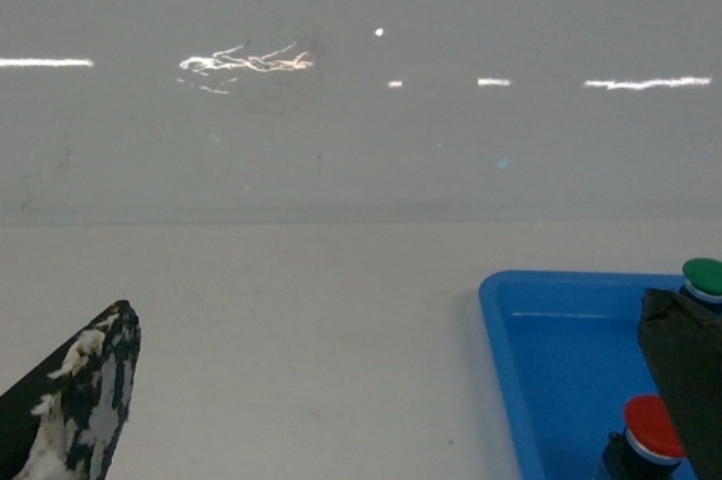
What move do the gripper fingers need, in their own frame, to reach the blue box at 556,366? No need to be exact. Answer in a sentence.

Go 15 cm right, 27 cm down and 24 cm forward.

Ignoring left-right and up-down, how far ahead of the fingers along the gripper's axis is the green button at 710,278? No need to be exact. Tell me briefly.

25 cm along the approach axis.

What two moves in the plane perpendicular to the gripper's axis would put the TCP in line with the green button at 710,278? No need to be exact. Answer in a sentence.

To center the green button at 710,278 on the tool axis, the gripper moves 25 cm right and 20 cm down.

